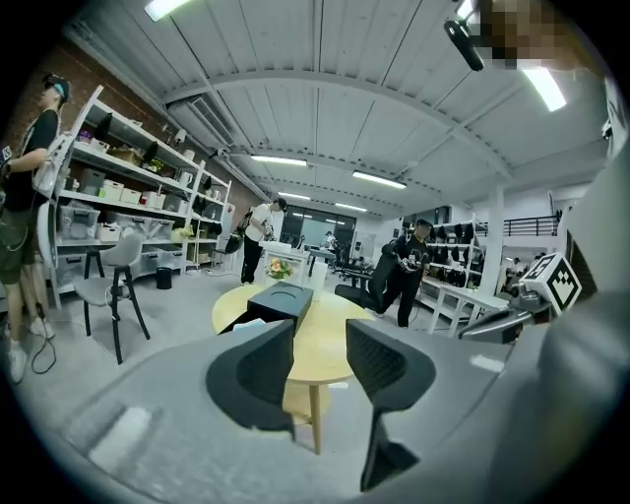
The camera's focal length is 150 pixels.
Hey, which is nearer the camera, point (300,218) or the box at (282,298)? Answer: box at (282,298)
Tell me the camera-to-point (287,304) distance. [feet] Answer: 1.3
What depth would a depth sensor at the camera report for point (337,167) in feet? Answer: 10.1
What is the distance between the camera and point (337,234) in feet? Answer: 15.7
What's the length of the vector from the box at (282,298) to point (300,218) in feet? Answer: 15.1
